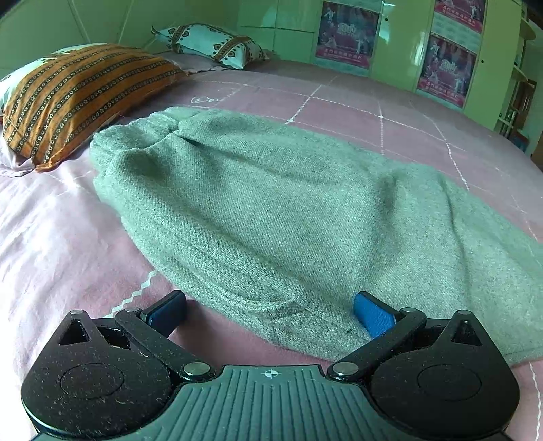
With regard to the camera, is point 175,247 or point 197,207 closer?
point 175,247

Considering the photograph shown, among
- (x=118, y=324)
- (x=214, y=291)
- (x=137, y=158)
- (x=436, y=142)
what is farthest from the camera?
(x=436, y=142)

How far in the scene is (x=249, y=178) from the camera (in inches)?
7.70

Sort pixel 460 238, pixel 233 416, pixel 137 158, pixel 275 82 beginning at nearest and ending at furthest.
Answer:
pixel 233 416, pixel 137 158, pixel 460 238, pixel 275 82

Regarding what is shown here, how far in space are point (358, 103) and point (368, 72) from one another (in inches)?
50.80

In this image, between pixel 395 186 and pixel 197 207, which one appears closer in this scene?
pixel 197 207

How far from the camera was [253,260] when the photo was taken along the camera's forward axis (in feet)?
0.43

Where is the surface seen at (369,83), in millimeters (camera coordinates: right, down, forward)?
(388, -614, 831)

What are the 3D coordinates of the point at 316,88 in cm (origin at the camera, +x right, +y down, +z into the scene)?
(10.1, -34.5, 51.4)

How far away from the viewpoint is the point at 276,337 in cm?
12.3

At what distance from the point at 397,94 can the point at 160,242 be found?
0.98 metres

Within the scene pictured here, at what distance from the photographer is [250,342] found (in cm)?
12.3

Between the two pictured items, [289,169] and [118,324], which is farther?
[289,169]

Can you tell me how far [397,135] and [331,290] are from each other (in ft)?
1.15

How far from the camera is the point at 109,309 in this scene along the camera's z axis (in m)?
0.11

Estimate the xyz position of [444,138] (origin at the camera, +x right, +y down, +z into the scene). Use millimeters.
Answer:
(363, -208, 419)

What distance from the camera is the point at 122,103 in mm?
305

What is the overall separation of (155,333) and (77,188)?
18.7 centimetres

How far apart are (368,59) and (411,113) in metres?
1.20

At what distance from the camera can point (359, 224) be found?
0.577 feet

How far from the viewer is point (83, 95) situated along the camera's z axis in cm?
23.8

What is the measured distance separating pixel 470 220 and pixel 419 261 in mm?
117

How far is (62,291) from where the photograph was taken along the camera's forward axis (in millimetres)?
107
